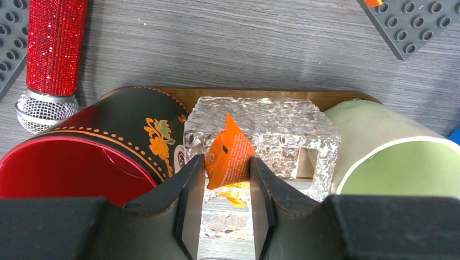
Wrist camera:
Is the gripper currently to the right of the red-lined mug at [98, 168], so that it must move left? (Y/N)
Y
Is the gripper currently to the right of the red glittery microphone at [46, 104], so that it must move left? (Y/N)
Y
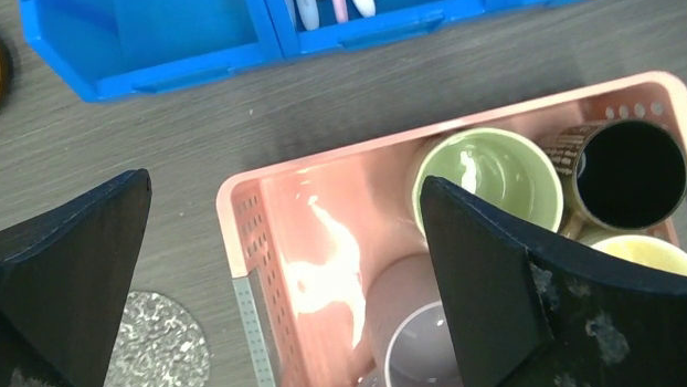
Is the gripper currently to the right of the pale green mug at [485, 158], so that it must move left? (Y/N)
N
Is the gripper currently to the right of the pink basket at [318, 228], so that it must move left? (Y/N)
N
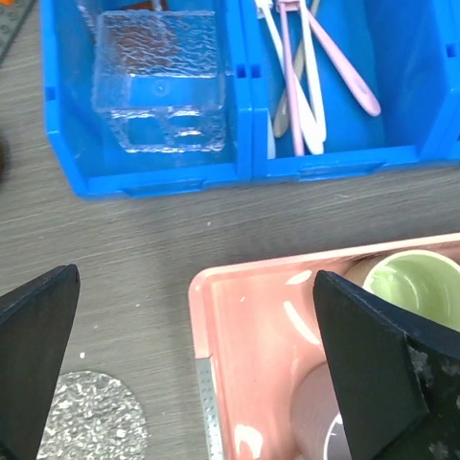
Is the gripper currently to the right of the pink basket at [256, 331], so that it must move left? (Y/N)
N
